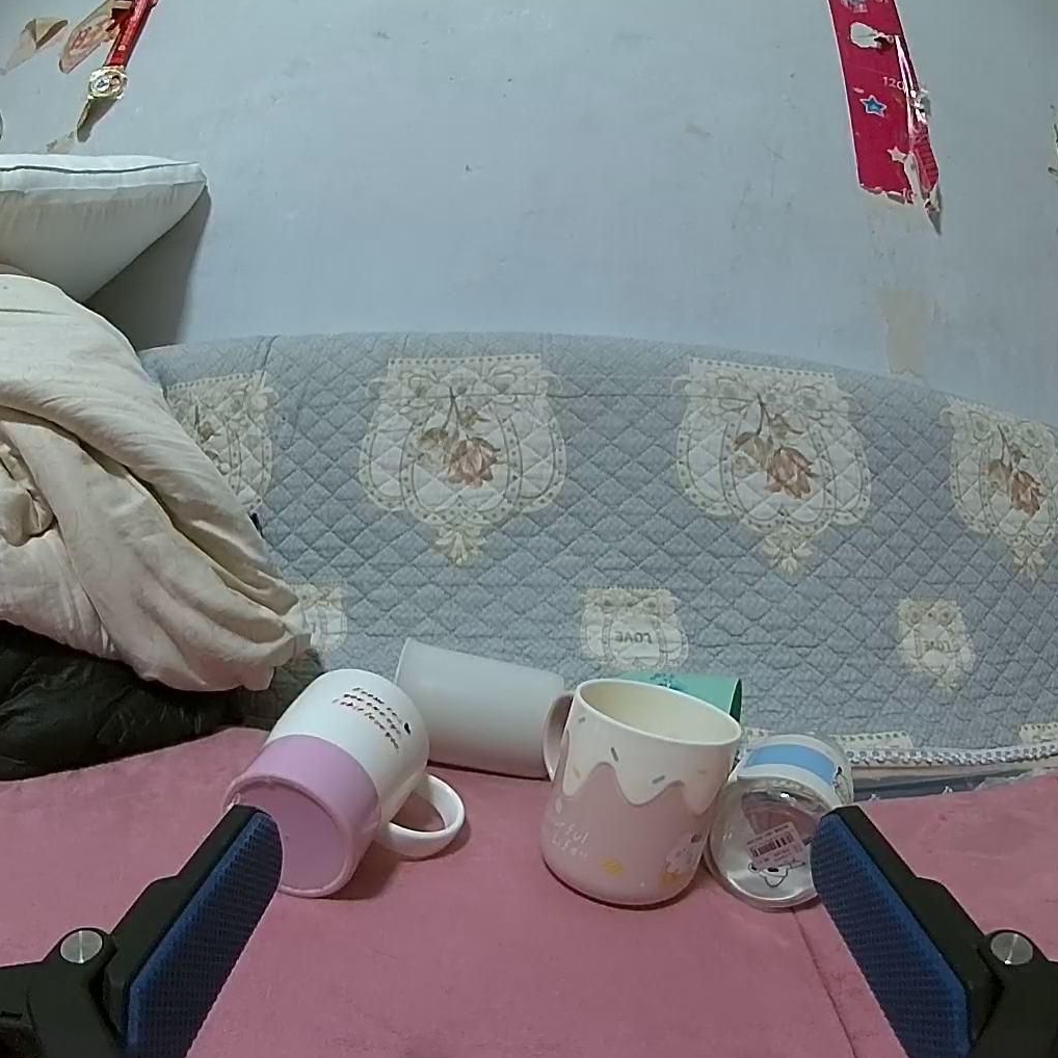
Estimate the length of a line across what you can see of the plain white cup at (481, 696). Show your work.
True size ≈ 7.1 cm
Edge pixels: (465, 766), (490, 658)
Size in the image = √((490 - 465)² + (766 - 658)²) = 111 px
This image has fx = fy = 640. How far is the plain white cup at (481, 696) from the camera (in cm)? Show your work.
Depth = focal length · true size / size in the image = 640 · 7.1 / 111 = 40.9 cm
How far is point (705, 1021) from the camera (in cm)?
20.6
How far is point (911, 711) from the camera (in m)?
0.492
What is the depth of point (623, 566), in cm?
54.4
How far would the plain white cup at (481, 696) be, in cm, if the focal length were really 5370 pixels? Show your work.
Depth = focal length · true size / size in the image = 5370 · 7.1 / 111 = 343.5 cm
